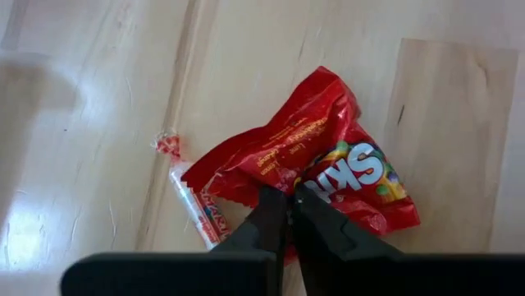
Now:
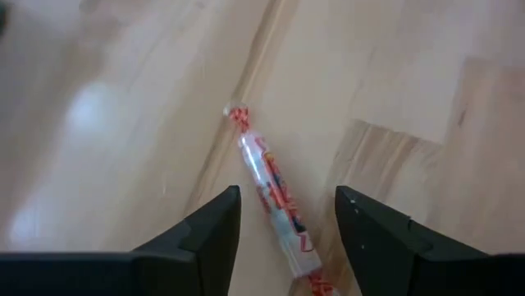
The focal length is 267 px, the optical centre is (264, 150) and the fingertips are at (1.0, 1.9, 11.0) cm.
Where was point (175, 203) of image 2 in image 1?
[125, 240]
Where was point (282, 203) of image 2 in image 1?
[215, 236]
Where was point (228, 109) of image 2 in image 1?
[157, 142]
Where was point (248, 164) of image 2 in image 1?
[181, 197]
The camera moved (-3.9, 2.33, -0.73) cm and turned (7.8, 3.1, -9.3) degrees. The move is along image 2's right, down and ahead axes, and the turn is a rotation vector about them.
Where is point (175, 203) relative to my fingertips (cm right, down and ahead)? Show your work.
Same point in image 1: (125, 240)
Lens distortion: small
With the camera's turn undone = (125, 240) rotated by (-7.8, -3.1, 9.3) degrees = (81, 259)
Parallax in x = 81 - 175 = -94 px
Pixels from centre = 81 - 264 = -183 px
Depth = (focal length · move right - pixels from centre · move ahead) / parallax = (267 · (-3.9) - (-183) · (-0.73)) / (-94) = (-1041.3 - 133.59) / (-94) = -1174.89 / (-94) = 12.5 cm
Right of the camera = (x - centre x) · depth / focal length = (175 - 264) · 12.5 / 267 = -4.2 cm
Down from the camera = (y - centre y) · depth / focal length = (203 - 150) · 12.5 / 267 = 2.5 cm
Offset = (right, down, depth) - fingertips = (-4.2, 2.5, 12.5) - (1.0, 1.9, 11.0) = (-5.2, 0.6, 1.5) cm
If I closed now, would that point be between the fingertips? no
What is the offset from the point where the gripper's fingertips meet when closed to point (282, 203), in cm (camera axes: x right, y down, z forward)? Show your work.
Same point in image 1: (215, 236)
Lens distortion: small
With the camera's turn undone = (215, 236) rotated by (-7.8, -3.1, 9.3) degrees = (180, 268)
Parallax in x = 180 - 282 = -102 px
Pixels from centre = 180 - 264 = -84 px
Depth = (focal length · move right - pixels from centre · move ahead) / parallax = (267 · (-3.9) - (-84) · (-0.73)) / (-102) = (-1041.3 - 61.32) / (-102) = -1102.62 / (-102) = 10.8 cm
Right of the camera = (x - centre x) · depth / focal length = (282 - 264) · 10.8 / 267 = 0.7 cm
Down from the camera = (y - centre y) · depth / focal length = (203 - 150) · 10.8 / 267 = 2.1 cm
Offset = (right, down, depth) - fingertips = (0.7, 2.1, 10.8) - (1.0, 1.9, 11.0) = (-0.3, 0.2, -0.2) cm
If I closed now, would that point be between the fingertips? yes
